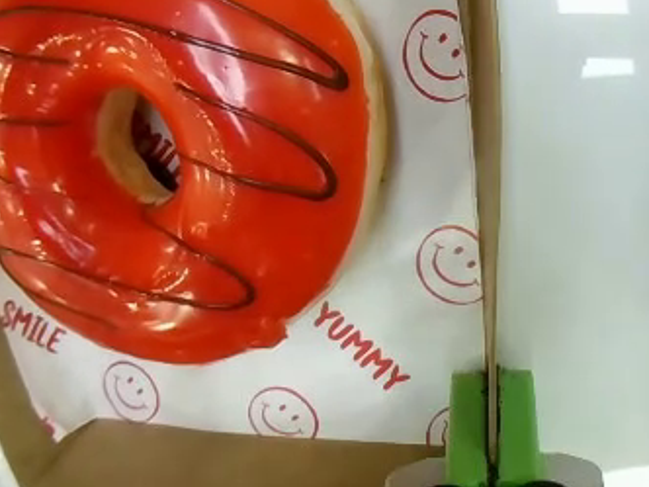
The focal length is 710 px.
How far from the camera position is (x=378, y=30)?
137 millimetres

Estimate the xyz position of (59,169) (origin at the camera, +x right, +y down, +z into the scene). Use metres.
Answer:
(-0.053, -0.014, 0.134)

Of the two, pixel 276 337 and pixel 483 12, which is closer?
pixel 483 12

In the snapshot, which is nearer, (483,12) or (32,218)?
(483,12)

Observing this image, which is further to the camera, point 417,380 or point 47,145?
point 417,380

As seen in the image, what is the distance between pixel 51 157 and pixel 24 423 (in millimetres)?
87

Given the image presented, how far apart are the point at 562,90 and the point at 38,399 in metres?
0.158

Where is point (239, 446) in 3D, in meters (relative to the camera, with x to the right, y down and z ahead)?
(-0.023, 0.052, 0.178)

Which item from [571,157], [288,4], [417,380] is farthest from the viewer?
[417,380]

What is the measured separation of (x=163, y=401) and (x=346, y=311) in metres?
0.060

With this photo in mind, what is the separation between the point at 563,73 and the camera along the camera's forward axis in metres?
0.132

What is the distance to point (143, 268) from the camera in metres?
0.136

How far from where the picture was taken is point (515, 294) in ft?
0.485

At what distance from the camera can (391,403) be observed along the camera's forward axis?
0.164 m

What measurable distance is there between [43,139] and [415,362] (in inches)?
3.67

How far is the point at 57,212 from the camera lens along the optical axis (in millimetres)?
136

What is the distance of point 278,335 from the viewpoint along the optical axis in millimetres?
141

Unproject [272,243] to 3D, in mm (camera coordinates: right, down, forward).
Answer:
(-9, 0, 126)

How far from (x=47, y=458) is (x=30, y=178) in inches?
3.64

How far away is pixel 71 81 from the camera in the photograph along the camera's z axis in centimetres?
12.5

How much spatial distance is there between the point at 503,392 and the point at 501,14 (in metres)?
0.075

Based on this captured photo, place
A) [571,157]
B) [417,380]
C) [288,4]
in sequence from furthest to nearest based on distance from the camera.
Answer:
1. [417,380]
2. [571,157]
3. [288,4]

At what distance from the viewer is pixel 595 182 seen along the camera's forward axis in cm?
13.6
